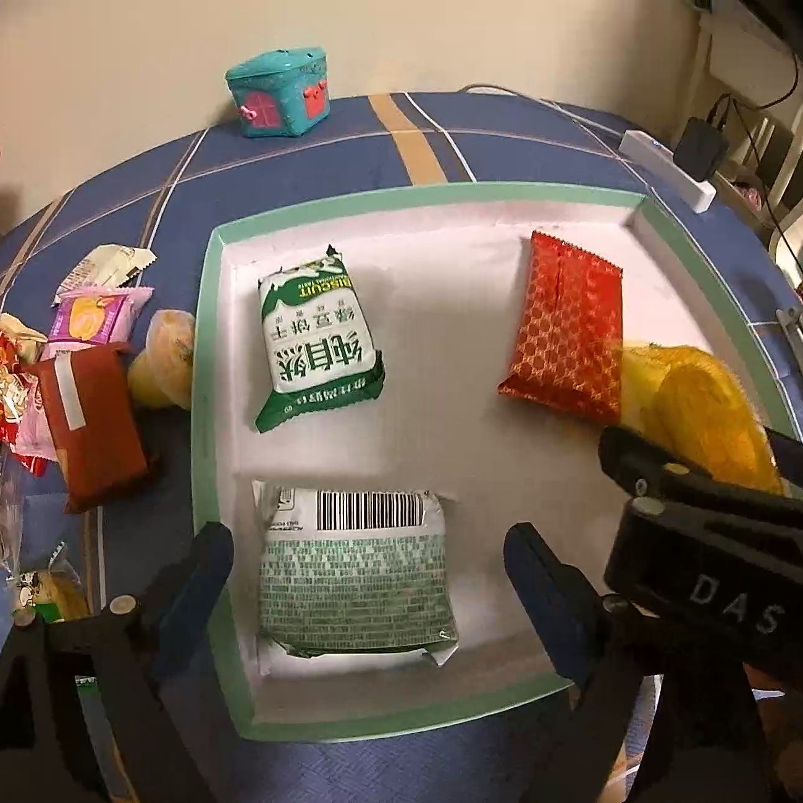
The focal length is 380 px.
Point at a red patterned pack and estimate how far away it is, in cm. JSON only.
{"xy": [569, 328], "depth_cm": 15.3}
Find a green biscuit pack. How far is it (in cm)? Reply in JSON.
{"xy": [315, 337], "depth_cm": 14.3}
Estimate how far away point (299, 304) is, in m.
0.149
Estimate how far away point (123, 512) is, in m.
0.148
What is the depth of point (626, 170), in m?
0.245
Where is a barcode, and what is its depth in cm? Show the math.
Location: (370, 509)
Edge pixels: (317, 511), (422, 511)
Size in pixels = 422 − 317 = 105 px
Physical size ≈ 3.2 cm
Depth = focal length × physical size ÷ size in pixels = 380 × 3.2 ÷ 105 = 11.6 cm
